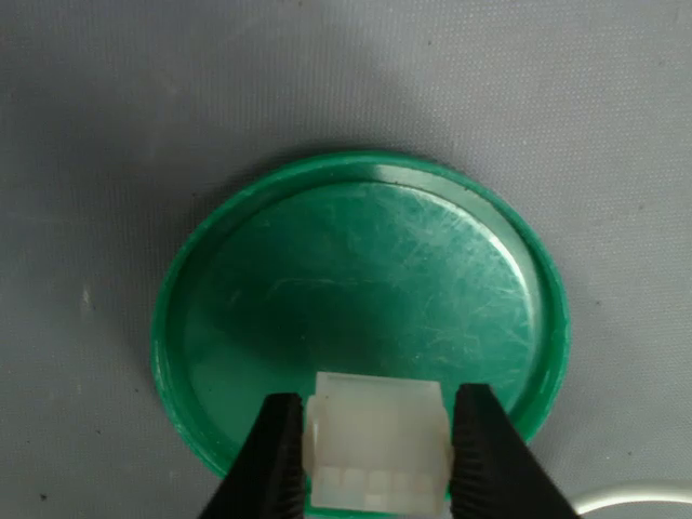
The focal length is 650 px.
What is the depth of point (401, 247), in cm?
13.3
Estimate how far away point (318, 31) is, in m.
0.120
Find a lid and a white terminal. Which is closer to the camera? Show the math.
Lid: at (357, 280), depth ≈ 13.6 cm
White terminal: at (378, 440), depth ≈ 11.5 cm
Comparison: 11.5 < 13.6
Answer: white terminal
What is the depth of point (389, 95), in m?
0.124
